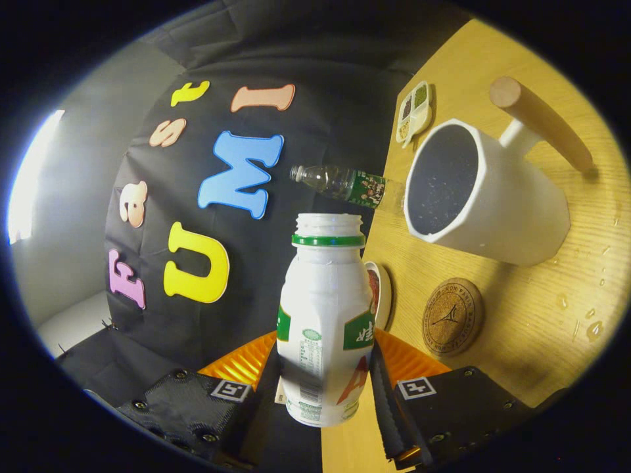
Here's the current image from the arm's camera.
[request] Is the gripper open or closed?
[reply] The gripper is closed around a white bottle.
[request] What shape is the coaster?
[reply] The coaster is round.
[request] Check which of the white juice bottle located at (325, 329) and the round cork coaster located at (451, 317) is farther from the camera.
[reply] The round cork coaster is more distant.
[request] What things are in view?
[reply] In view are a white bottle, a clear bottle with a green label, a white pot with a wooden handle, a cork coaster, a small divided dish, colorful letters on a black cloth, and a wooden table.
